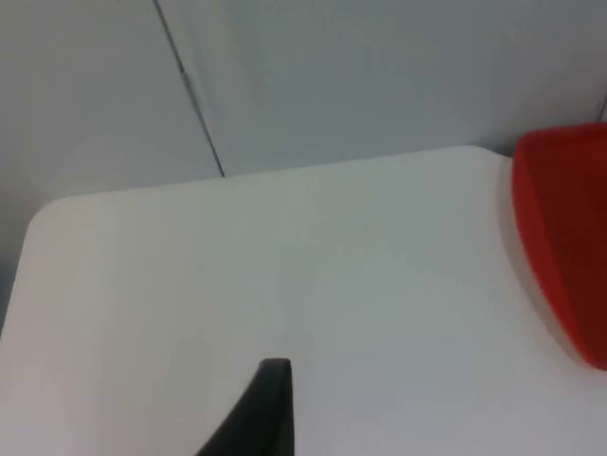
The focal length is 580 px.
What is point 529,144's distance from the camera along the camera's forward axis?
1.940ft

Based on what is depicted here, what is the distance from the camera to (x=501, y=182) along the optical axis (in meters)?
0.595

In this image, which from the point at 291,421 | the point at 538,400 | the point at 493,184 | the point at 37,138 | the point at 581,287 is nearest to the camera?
the point at 291,421

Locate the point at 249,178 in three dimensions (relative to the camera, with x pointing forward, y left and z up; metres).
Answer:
(0.634, 0.063, 0.066)

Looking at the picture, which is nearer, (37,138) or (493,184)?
(37,138)

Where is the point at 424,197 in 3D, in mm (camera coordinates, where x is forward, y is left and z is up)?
(595, -120, 42)

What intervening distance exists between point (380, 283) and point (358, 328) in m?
0.050

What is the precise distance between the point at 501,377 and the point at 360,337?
0.121 meters

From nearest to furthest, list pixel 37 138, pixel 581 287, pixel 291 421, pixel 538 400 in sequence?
pixel 291 421, pixel 538 400, pixel 581 287, pixel 37 138

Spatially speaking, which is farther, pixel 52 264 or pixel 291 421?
pixel 52 264

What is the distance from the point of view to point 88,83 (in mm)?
498

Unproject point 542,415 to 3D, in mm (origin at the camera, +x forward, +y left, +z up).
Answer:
(468, -187, -141)

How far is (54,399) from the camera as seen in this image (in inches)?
20.43

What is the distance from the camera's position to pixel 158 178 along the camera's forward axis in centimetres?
61.6

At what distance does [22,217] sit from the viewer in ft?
2.151

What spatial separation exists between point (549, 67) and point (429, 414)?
0.323 metres

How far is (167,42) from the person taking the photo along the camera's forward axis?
0.467 m

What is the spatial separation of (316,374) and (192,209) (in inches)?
9.01

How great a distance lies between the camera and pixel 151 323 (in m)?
0.550

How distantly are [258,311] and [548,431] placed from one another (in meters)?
0.263

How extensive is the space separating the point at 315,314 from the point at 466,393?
146 mm

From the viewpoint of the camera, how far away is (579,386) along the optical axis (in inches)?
18.81

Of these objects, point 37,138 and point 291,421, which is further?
point 37,138
